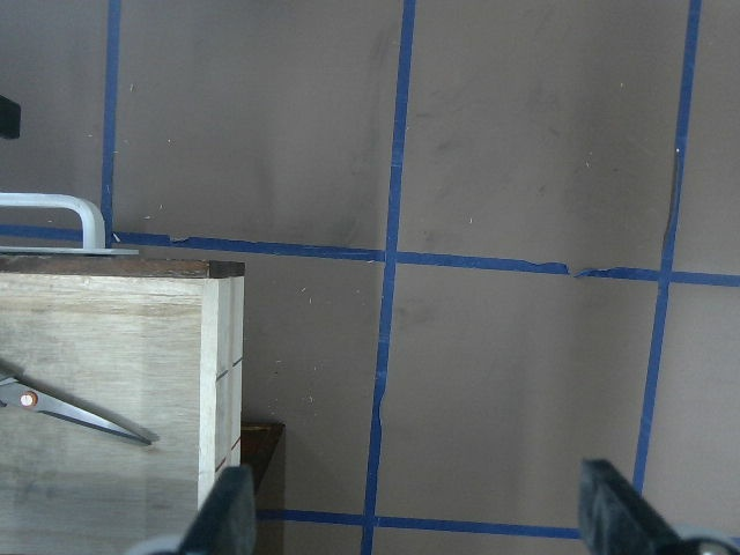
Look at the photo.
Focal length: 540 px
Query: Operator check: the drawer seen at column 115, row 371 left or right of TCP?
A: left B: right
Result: A
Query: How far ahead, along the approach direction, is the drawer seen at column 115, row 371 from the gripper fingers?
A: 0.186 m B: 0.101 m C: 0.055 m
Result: A
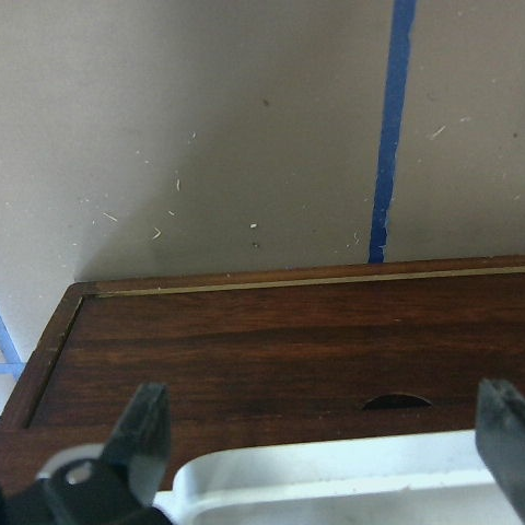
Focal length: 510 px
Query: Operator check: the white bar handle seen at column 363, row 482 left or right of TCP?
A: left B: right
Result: B
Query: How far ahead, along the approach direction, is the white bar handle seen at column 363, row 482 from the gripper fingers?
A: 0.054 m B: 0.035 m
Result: B
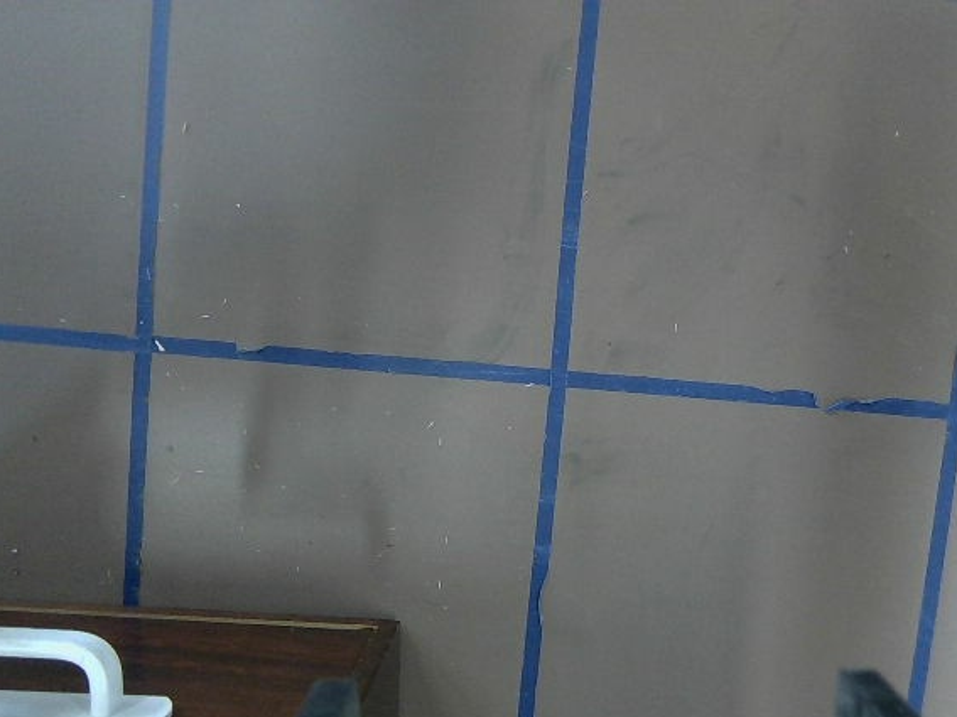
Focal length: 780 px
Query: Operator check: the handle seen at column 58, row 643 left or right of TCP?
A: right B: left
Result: B
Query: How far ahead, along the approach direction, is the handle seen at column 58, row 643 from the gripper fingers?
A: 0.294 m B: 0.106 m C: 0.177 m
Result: C
